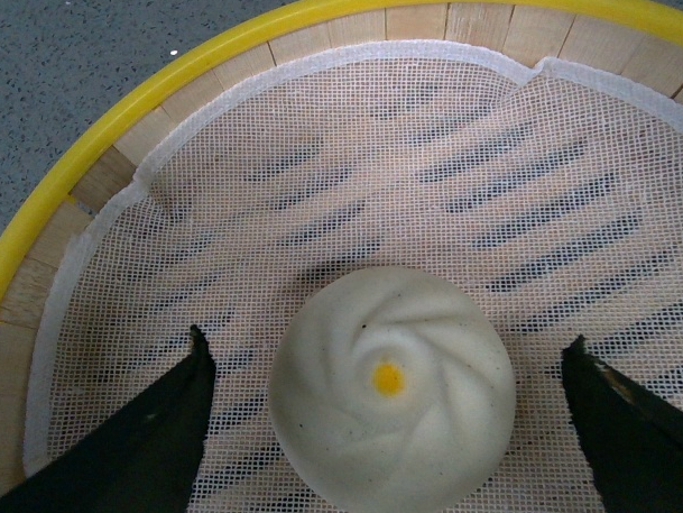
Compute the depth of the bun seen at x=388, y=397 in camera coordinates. It's 8.5 cm away.
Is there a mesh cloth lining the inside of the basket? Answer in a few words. Yes, a mesh cloth.
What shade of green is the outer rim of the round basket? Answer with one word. Yellow
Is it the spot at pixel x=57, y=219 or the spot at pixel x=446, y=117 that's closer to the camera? The spot at pixel x=57, y=219 is closer to the camera.
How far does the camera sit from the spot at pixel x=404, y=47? It's roughly 13.4 cm from the lens.
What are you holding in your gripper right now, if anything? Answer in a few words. Nothing, the gripper is empty.
